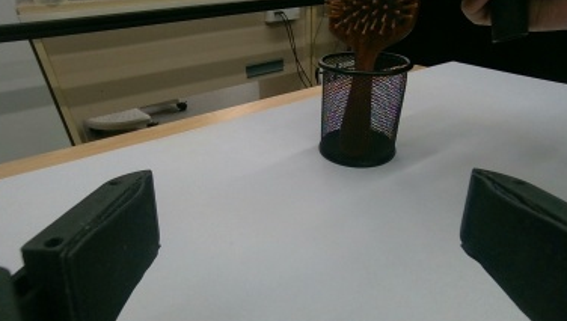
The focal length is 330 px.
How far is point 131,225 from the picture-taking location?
0.248ft

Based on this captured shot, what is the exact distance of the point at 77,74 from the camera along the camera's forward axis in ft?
3.93

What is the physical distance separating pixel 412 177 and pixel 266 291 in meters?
0.19

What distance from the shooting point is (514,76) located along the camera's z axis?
1.893ft

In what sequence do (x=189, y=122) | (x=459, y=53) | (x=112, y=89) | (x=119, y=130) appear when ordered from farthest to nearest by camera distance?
(x=119, y=130)
(x=112, y=89)
(x=459, y=53)
(x=189, y=122)

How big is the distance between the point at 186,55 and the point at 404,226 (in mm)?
1334

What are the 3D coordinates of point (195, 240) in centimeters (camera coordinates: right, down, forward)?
(-6.8, 6.2, 25.0)

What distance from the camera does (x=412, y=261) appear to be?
225 millimetres

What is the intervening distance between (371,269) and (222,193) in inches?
5.84

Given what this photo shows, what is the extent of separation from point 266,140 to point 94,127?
66.89 inches

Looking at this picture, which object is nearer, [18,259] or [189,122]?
[18,259]

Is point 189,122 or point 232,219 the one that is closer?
point 232,219

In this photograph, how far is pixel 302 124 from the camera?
43.5cm

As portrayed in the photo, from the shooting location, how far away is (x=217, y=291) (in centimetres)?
20.8

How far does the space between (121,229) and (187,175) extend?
0.886 ft

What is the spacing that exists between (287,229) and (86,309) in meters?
0.20

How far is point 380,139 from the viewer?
324mm

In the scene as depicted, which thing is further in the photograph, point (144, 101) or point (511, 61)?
point (144, 101)

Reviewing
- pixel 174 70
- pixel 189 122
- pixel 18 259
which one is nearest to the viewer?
pixel 18 259

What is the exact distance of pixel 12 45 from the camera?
103.3 cm

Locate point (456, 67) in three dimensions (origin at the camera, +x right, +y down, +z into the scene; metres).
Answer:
(0.334, -0.181, 0.643)

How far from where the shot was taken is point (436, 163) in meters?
0.34

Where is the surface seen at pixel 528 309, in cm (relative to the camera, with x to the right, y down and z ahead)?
(5.4, 3.3, 7.3)
